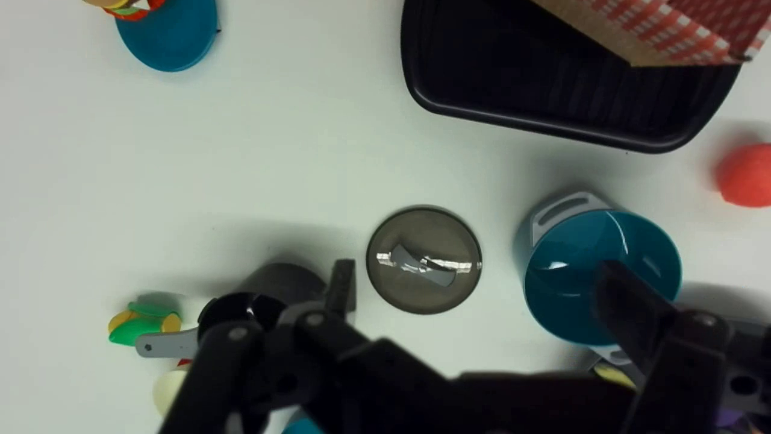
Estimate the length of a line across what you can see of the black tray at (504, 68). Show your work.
Real size ≈ 25.7 cm
Edge pixels: (401, 41), (722, 102)
Size in the image = √((722 - 401)² + (102 - 41)²) = 327 px
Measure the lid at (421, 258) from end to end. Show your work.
Real size ≈ 11.1 cm
Edge pixels: (385, 222), (463, 300)
Size in the image = √((463 - 385)² + (300 - 222)²) = 110 px
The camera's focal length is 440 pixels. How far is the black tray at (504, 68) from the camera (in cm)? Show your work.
Distance = focal length × real size / size in the image = 440 × 25.7 / 327 = 34.6 cm
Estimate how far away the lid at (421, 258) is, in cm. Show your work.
Distance = focal length × real size / size in the image = 440 × 11.1 / 110 = 44.4 cm
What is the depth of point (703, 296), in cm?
41.4
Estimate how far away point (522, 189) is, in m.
0.41
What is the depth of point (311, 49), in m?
0.39
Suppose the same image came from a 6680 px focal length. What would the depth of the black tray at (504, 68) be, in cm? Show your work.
Distance = focal length × real size / size in the image = 6680 × 25.7 / 327 = 525.0 cm
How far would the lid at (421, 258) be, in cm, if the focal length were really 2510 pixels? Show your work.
Distance = focal length × real size / size in the image = 2510 × 11.1 / 110 = 253.3 cm
